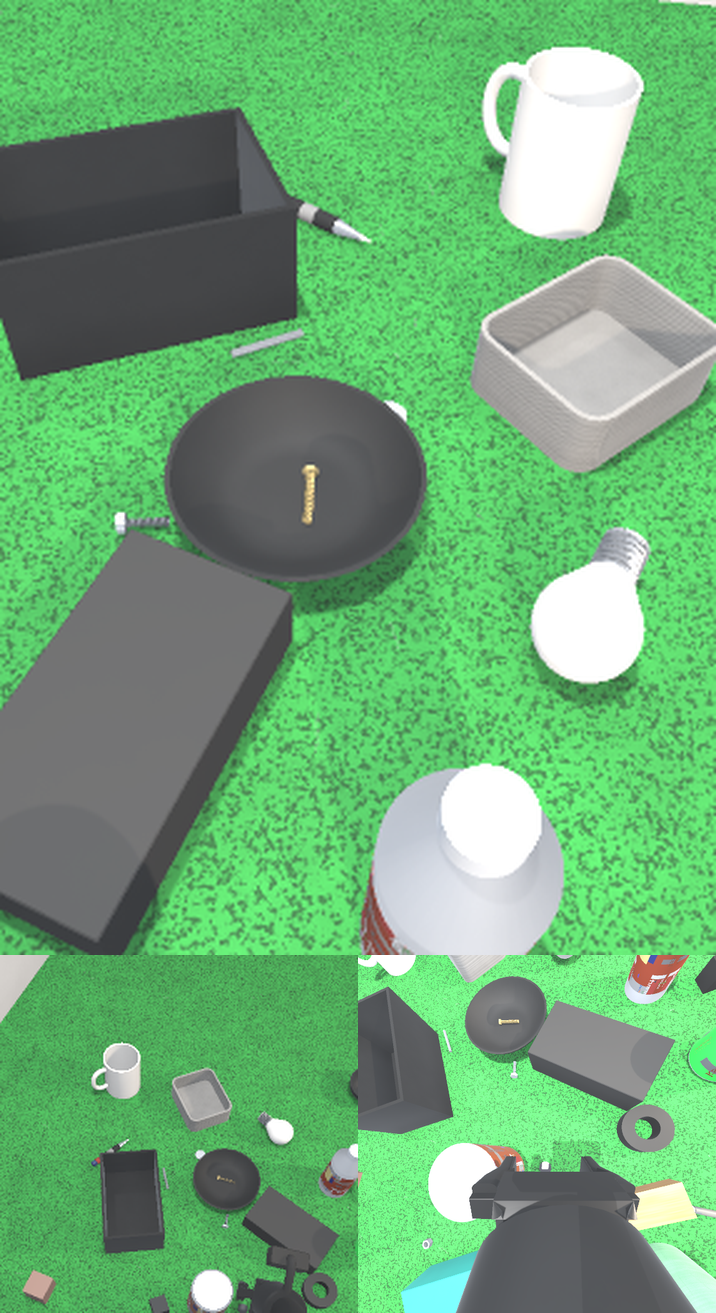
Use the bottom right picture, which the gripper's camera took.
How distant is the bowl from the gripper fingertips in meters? 0.31
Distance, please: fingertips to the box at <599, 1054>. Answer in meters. 0.16
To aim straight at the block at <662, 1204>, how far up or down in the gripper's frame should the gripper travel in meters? down: 0.07
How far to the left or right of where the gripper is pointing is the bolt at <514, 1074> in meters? left: 0.05
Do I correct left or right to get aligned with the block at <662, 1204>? right
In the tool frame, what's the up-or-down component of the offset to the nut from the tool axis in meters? down: 0.18
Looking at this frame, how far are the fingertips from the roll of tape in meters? 0.18
